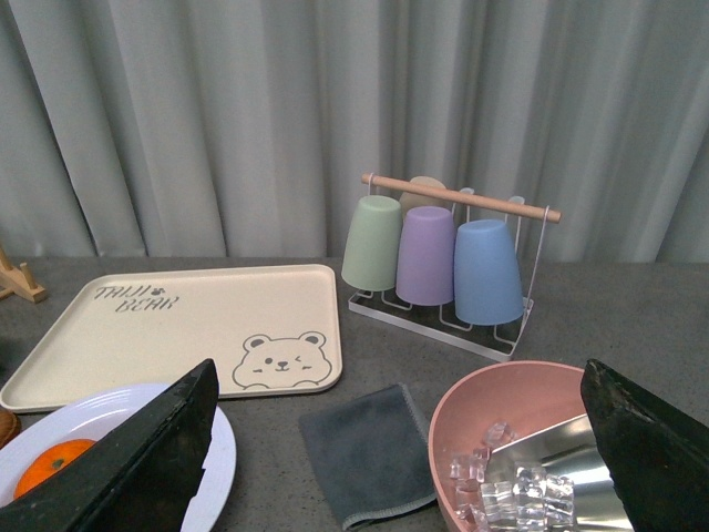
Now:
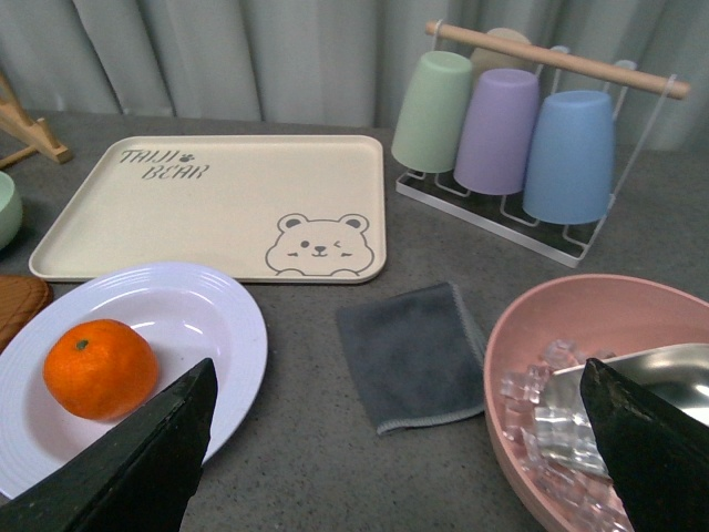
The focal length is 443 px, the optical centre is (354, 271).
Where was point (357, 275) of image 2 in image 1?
[317, 385]
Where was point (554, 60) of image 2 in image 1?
[462, 199]
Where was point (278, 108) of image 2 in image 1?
[241, 244]
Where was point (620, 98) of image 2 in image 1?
[518, 223]
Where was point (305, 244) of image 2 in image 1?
[268, 360]
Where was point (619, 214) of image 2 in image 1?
[540, 316]
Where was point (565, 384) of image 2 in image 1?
[504, 460]
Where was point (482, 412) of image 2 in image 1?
[436, 497]
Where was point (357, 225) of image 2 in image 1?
[315, 341]
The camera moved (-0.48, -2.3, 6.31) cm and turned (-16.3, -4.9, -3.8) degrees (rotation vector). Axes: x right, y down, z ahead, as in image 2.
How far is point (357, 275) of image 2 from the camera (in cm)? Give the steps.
In image 1: (317, 385)
Lens distortion: small
With the camera's turn undone = (317, 385) rotated by (16.3, 4.9, 3.8) degrees = (353, 255)
Shift in y = 255 - 275 = -20 px
Pixels from centre = 255 - 271 = -16 px
Depth = (focal length * move down - pixels from centre * move ahead) / shift = (443 * (-2.3) - (-16) * 6.31) / (-20) = (-1018.9 - (-100.96)) / (-20) = -917.94 / (-20) = 45.9 cm
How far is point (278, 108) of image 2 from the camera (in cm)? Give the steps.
In image 1: (241, 244)
Lens distortion: small
With the camera's turn undone = (241, 244) rotated by (16.3, 4.9, 3.8) degrees = (282, 107)
Shift in x = 282 - 278 = 4 px, too small to triangulate
Depth ~ 67.5 cm
